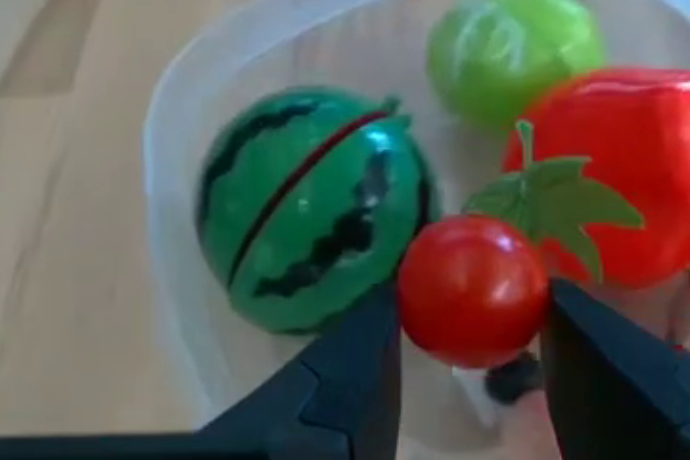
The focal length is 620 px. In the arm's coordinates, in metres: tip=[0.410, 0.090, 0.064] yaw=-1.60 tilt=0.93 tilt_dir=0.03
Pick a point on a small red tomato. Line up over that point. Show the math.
Small red tomato: pixel (472, 286)
Going straight down, the gripper lands at: (480, 307)
Gap right in the picture ≈ -0.001 m
Gap up in the picture ≈ -0.003 m
Picture right, in the arm's axes = (cos(yaw), sin(yaw)) = (cos(-1.60), sin(-1.60)) = (-0.029, -1.000)
Picture up, in the arm's axes = (-sin(yaw), cos(yaw)) = (1.000, -0.029)
Move = gap right × picture right + gap up × picture up = -0.001 × (-0.029, -1.000) + (-0.003) × (1.000, -0.029) = (-0.003, 0.001) m
Goal = tip + move = (0.410, 0.090) + (-0.003, 0.001) = (0.407, 0.091) m
Length of the move = √((-0.003)² + 0.001²) = 0.003 m
Lined up before moving (within 0.02 m)? 0.003 < 0.02, so yes
